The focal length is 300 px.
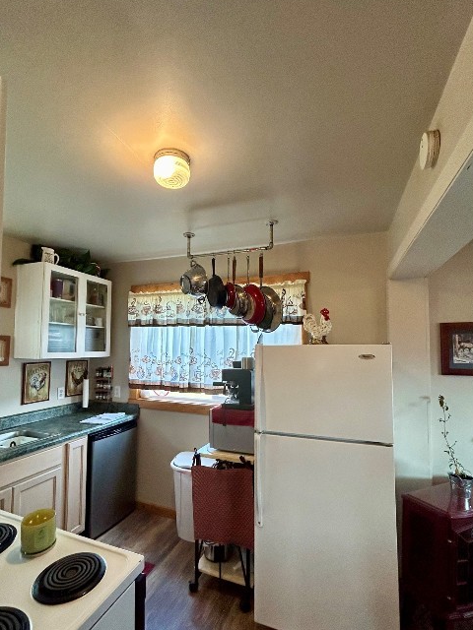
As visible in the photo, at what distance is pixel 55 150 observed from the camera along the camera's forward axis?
4.16 ft

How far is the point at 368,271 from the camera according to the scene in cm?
234

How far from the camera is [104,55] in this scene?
0.87 metres

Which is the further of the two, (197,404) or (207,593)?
(197,404)

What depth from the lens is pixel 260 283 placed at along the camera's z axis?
7.42ft

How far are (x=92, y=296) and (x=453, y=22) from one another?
2802 mm

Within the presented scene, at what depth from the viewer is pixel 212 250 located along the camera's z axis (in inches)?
103

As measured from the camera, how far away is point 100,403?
288 cm

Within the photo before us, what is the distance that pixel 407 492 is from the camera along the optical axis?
190 centimetres

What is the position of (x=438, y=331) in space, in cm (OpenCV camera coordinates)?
(134, 12, 210)

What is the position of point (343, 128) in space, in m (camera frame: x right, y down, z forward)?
(0.40, -0.70, 1.21)

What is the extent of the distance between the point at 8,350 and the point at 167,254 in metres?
1.53

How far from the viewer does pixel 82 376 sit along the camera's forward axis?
2.88 metres

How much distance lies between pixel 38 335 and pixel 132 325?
82 cm

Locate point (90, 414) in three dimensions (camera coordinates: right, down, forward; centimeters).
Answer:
(-139, 95, 272)

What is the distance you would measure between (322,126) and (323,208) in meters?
0.75

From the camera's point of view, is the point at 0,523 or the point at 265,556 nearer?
the point at 0,523

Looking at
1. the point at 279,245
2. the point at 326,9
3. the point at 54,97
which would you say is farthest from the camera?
the point at 279,245

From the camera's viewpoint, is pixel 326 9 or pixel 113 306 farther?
pixel 113 306

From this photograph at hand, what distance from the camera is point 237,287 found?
2002mm

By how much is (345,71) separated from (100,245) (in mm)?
2177

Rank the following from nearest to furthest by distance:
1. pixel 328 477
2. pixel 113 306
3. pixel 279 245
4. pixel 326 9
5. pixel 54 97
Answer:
pixel 326 9 < pixel 54 97 < pixel 328 477 < pixel 279 245 < pixel 113 306

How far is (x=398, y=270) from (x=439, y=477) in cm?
140
